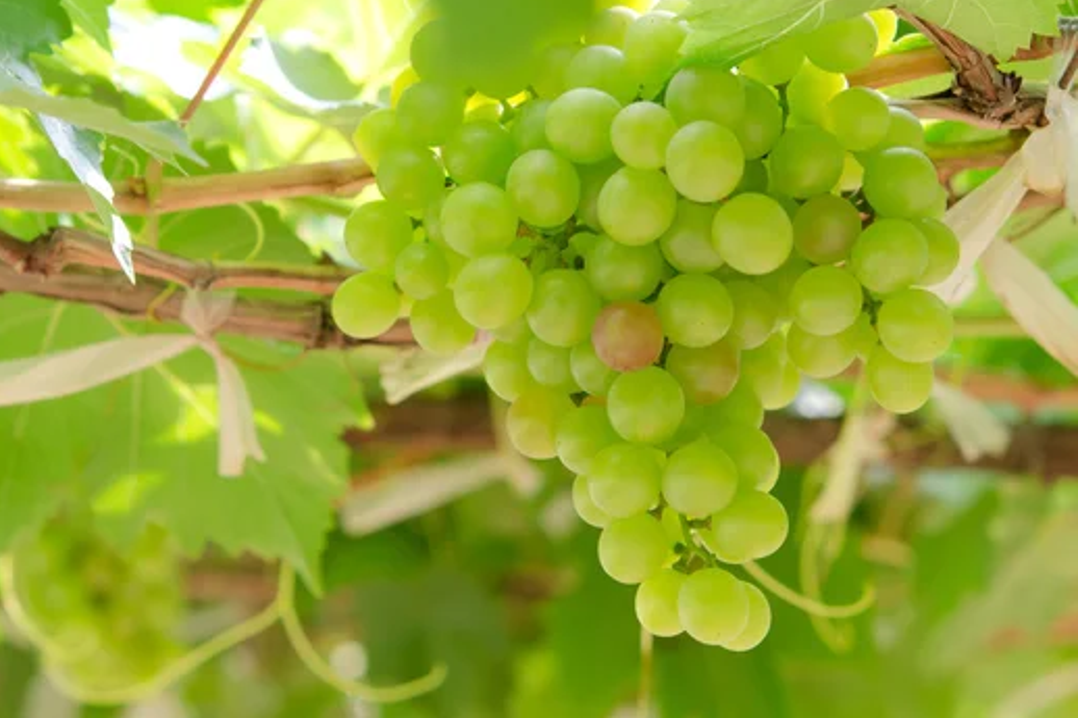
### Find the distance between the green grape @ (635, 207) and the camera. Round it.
44 cm

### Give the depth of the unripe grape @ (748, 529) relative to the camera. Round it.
44 cm

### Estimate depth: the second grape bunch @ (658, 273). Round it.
46 cm

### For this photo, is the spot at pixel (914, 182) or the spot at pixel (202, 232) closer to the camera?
the spot at pixel (914, 182)

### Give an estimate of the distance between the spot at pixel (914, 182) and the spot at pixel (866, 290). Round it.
3 cm

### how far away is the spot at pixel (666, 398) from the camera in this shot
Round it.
45 cm

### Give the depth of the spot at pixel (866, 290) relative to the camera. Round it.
47 cm

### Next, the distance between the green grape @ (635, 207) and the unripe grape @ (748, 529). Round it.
8 cm

